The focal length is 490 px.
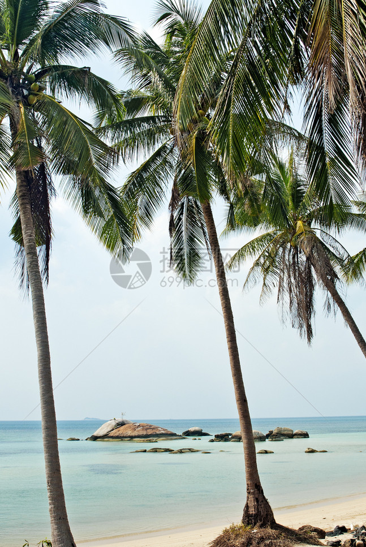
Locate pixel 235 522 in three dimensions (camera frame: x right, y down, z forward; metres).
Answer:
(1.43, 6.79, 13.49)

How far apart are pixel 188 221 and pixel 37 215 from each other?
12.7 ft

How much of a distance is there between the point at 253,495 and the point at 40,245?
577 cm

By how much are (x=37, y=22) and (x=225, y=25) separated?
3967 mm

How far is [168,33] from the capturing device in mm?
10822

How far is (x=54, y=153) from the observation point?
8296 mm

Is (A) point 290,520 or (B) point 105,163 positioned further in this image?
(A) point 290,520

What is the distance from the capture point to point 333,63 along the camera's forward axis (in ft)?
16.0

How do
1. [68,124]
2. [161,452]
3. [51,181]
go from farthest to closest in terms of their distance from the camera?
1. [161,452]
2. [51,181]
3. [68,124]

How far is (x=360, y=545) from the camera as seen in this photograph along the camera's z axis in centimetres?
795

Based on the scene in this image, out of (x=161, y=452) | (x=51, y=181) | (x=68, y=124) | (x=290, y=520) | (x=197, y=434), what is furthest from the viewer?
(x=197, y=434)

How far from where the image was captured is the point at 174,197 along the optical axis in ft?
34.3

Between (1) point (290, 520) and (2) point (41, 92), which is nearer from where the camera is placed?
(2) point (41, 92)

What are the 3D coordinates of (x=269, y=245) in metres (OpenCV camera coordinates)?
(2.51, -0.83, 14.29)

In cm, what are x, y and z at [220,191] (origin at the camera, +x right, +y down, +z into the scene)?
(81, -179, 1068)

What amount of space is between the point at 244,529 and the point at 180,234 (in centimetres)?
600

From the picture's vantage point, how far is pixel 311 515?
13417 millimetres

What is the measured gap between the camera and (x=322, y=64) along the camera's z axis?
480 centimetres

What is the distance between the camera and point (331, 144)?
635 cm

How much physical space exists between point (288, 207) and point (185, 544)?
8766 millimetres

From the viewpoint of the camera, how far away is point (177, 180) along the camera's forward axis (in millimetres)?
10377

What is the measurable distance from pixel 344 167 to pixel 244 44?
2.05 meters
